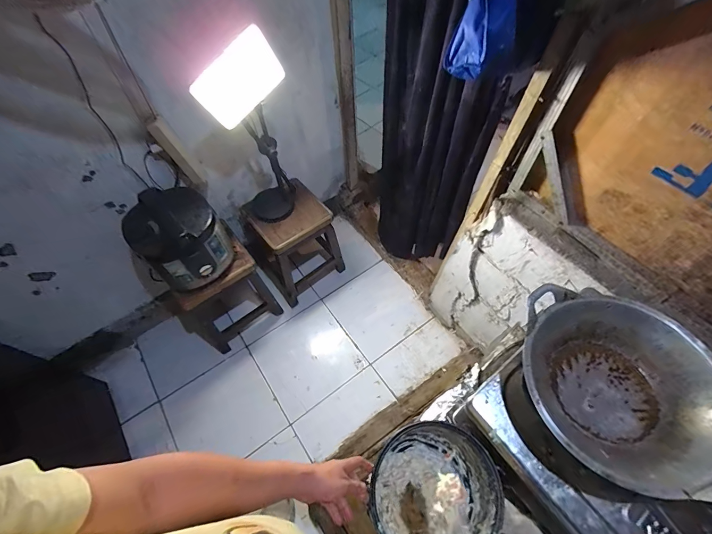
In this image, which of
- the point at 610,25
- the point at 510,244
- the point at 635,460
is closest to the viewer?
the point at 635,460

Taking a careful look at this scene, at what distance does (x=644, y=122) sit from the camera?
655 millimetres

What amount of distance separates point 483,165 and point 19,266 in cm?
156.4

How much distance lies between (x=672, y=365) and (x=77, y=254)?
5.618 ft

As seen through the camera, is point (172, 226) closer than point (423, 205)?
Yes

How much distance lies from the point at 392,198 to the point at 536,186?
2.898ft

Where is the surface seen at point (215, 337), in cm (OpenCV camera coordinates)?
(-66.7, 33.4, 158.7)

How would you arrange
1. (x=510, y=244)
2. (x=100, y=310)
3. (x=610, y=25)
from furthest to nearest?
(x=100, y=310), (x=510, y=244), (x=610, y=25)

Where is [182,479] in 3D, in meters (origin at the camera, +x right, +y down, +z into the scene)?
(-0.206, 0.252, 0.397)

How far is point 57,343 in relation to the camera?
1.400 meters

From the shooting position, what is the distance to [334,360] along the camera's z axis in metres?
1.537

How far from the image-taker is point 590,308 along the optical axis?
62.7 cm

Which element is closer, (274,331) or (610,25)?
(610,25)

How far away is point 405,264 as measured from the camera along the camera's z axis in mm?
1767

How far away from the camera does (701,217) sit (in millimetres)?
661

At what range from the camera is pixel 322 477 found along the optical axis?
1.752 ft

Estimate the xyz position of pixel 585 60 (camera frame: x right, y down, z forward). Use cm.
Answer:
(45.5, -40.8, 66.3)

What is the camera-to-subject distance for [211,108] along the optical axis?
1.055 metres

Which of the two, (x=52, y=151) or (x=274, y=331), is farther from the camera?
(x=274, y=331)

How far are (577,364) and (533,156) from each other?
1.687 feet

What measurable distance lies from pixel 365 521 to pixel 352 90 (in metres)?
1.723

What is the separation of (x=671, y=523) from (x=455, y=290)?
2.984 ft

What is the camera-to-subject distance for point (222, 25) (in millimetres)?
1156
